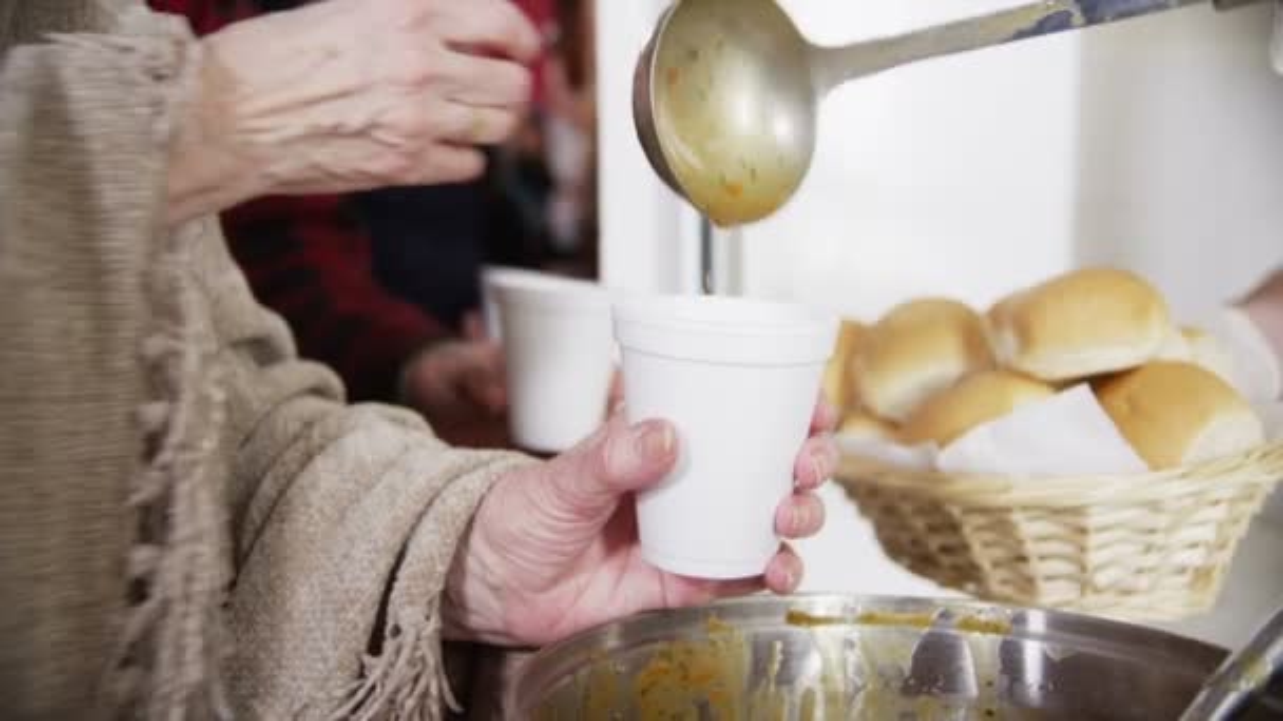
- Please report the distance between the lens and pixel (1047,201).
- From where the picture was taken, pixel (1047,201) is about 1254 mm away.
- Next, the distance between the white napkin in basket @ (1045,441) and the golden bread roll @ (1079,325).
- A straight line from the white napkin in basket @ (1045,441) to the golden bread roll @ (1079,325) would be 75 mm long.
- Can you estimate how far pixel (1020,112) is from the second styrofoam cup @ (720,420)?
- Straight-line distance, the second styrofoam cup @ (720,420) to pixel (1020,112): 540 mm.
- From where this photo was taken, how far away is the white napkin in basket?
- The white napkin in basket sits 947 mm from the camera.
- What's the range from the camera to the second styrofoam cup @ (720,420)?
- The estimated depth of the second styrofoam cup @ (720,420) from the camera is 785 mm.
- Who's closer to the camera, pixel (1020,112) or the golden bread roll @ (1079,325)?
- Of pixel (1020,112) and the golden bread roll @ (1079,325), the lower depth value goes to the golden bread roll @ (1079,325).
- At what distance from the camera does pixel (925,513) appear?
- Pixel (925,513) is at a depth of 975 mm.
